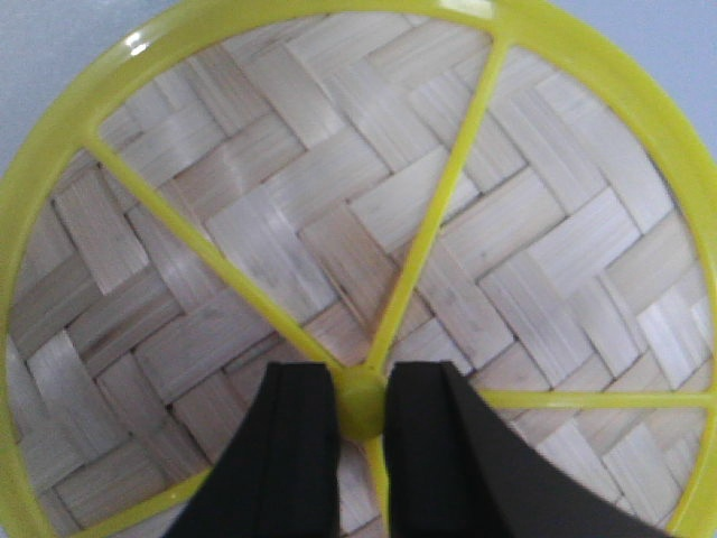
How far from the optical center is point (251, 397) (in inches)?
5.38

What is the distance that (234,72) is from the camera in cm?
14.5

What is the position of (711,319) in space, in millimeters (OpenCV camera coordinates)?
(98, 17, 152)

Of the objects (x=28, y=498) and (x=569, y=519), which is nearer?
(x=569, y=519)

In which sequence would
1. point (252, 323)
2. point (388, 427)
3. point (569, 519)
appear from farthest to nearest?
point (252, 323) > point (388, 427) > point (569, 519)

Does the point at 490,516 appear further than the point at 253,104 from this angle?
No

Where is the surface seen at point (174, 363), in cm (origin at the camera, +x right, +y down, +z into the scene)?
(-4.5, 2.7, 13.9)

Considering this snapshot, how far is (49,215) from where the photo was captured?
0.149 m

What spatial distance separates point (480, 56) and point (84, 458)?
14.9 cm

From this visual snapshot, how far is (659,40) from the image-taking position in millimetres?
170

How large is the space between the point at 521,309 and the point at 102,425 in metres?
0.112

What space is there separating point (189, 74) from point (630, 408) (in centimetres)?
14.6

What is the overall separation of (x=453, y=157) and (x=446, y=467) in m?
0.079

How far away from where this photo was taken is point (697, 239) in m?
0.151

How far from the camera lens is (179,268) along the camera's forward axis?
0.139m

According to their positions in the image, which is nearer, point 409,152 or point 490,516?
point 490,516

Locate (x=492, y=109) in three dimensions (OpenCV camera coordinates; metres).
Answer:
(0.035, -0.038, 0.143)

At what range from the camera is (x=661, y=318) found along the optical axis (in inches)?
5.85

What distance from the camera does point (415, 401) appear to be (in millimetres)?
104

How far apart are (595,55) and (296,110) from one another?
0.269ft

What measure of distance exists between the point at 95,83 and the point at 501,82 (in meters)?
0.108

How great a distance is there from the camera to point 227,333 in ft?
0.448

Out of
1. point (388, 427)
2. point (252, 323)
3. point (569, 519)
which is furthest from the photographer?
point (252, 323)
